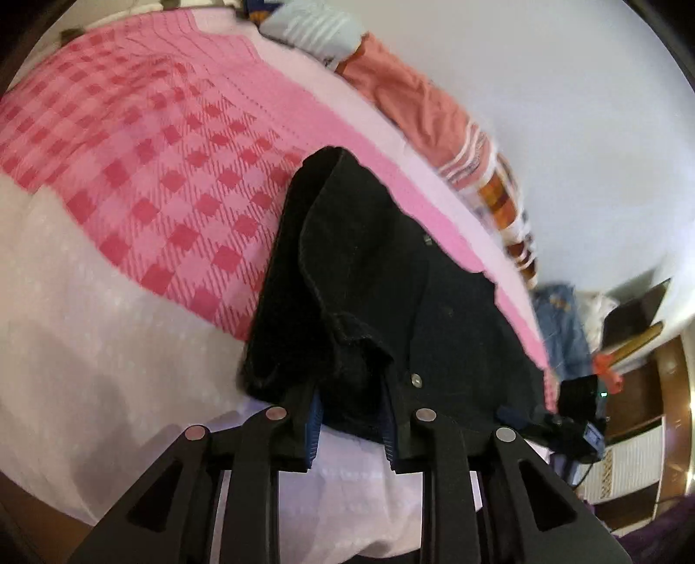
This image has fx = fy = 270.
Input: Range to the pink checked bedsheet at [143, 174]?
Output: roughly 9.6 cm
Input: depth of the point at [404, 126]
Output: roughly 39.9 cm
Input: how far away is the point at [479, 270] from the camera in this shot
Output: roughly 41.5 cm
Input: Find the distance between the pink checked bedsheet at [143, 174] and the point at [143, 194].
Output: roughly 1.3 cm
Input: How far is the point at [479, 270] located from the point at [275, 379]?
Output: roughly 40.6 cm
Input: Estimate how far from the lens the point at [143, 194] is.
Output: roughly 9.5 cm
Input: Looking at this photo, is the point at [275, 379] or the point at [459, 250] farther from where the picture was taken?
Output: the point at [459, 250]
